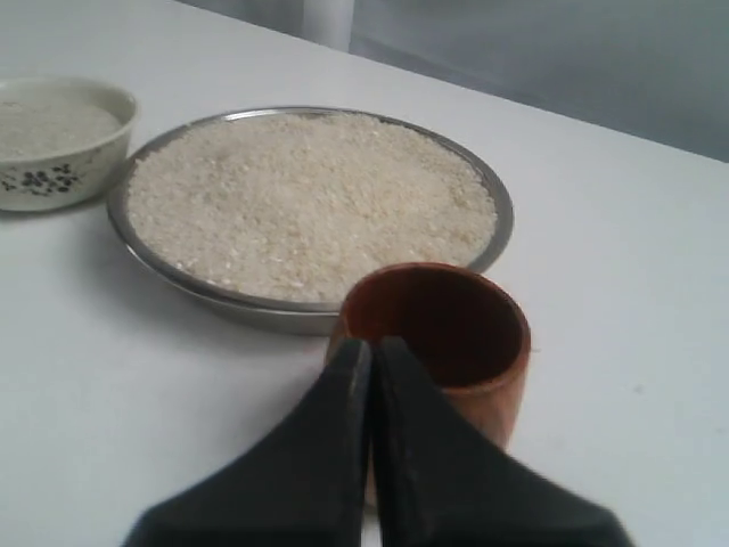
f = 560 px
At what distance from the camera does the surface at (580, 107) appear?
About 67.1 cm.
Tell me the distance from the viewpoint to the surface at (21, 212).
Looks like 35.1 cm.
Say which is nearer to the lens: the surface at (542, 90) or the surface at (119, 445).
Pretty sure it's the surface at (119, 445).
From the camera's point of view, is the surface at (199, 251) or the surface at (265, 172) farther away?
The surface at (265, 172), by depth.
In the actual world, the surface at (199, 251) is how far from the surface at (119, 445)?
Somewhere around 9.6 cm.
